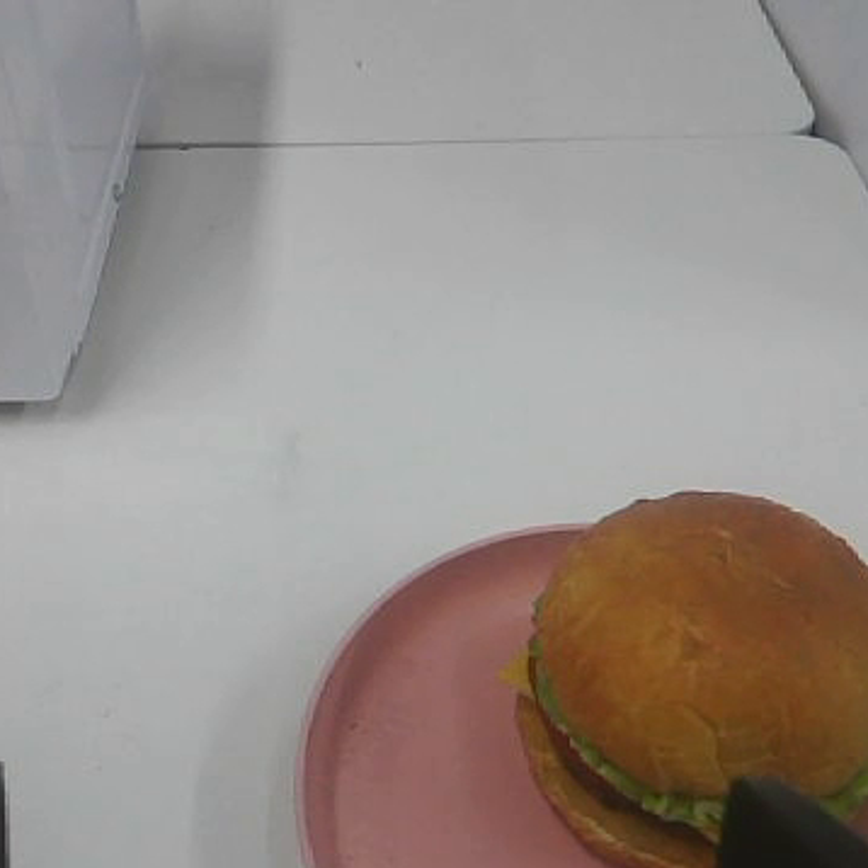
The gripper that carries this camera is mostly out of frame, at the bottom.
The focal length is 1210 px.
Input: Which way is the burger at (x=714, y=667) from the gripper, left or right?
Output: right
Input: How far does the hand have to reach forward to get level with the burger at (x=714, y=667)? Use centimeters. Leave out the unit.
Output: 18.5
